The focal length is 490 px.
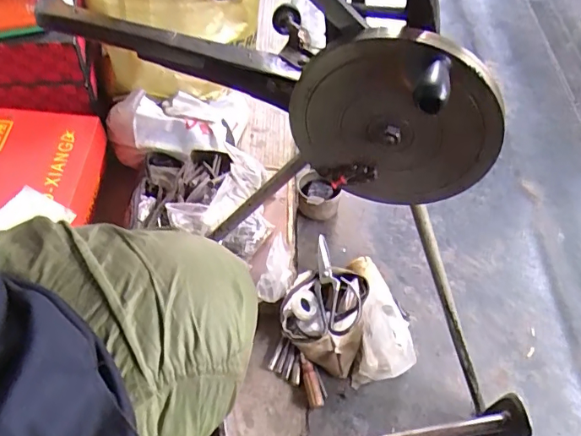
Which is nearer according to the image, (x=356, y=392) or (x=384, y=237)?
(x=356, y=392)

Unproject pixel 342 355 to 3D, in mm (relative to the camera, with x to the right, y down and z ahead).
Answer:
(76, 201, 716)

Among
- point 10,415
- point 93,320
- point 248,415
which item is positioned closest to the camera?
point 10,415

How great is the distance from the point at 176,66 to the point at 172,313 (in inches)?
11.04

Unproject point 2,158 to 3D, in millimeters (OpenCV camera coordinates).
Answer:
(-424, -88, 719)

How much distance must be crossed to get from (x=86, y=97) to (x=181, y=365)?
0.62 m

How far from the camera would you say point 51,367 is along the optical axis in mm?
247

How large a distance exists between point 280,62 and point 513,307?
601 mm

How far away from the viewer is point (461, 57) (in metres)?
0.43

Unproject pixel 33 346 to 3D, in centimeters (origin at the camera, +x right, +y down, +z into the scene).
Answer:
(-13.1, 6.5, 24.8)

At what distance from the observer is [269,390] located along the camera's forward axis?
0.72 m

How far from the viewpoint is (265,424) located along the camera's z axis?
0.69 meters

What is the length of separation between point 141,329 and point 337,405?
0.47 metres

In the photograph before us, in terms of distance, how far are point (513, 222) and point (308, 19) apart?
0.68 meters

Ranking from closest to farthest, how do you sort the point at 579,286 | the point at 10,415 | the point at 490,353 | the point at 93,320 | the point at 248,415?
the point at 10,415 < the point at 93,320 < the point at 248,415 < the point at 490,353 < the point at 579,286

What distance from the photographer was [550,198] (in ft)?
3.52

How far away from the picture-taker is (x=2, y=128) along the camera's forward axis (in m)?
0.74

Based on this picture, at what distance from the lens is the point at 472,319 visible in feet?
2.67

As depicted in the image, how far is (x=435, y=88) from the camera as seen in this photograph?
1.118ft

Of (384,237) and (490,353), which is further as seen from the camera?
(384,237)

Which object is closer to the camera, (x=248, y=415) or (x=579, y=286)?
(x=248, y=415)

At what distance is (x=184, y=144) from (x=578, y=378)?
29.16 inches

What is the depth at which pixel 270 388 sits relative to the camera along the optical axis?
72.2 cm
